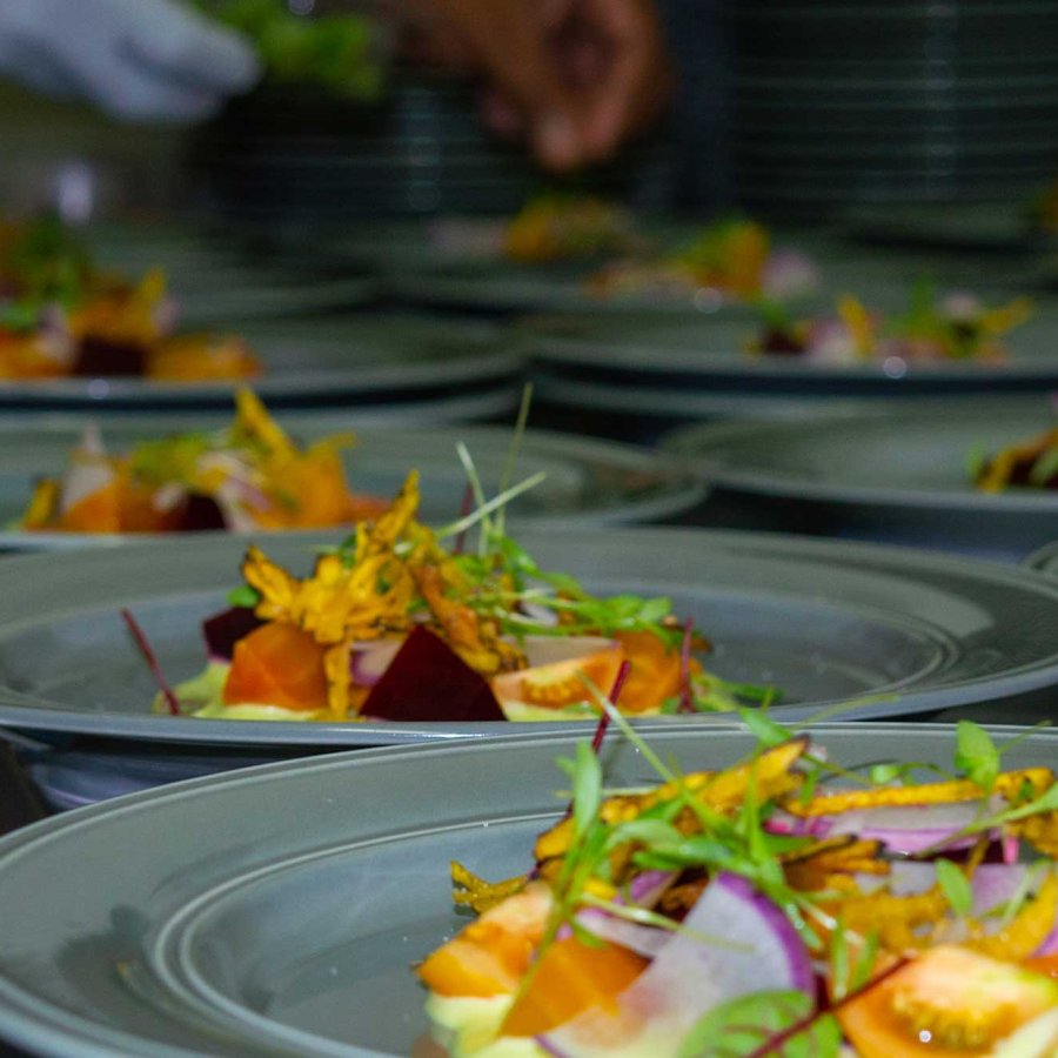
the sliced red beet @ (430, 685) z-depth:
77.2 cm
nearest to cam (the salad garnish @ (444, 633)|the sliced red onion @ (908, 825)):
the sliced red onion
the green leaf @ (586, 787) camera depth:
62.3 cm
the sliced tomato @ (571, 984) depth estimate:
61.1 cm
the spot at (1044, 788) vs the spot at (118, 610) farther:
the spot at (118, 610)
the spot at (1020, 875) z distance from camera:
63.5 cm
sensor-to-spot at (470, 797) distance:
68.4 cm
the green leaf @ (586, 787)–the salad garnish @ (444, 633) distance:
19.5 cm
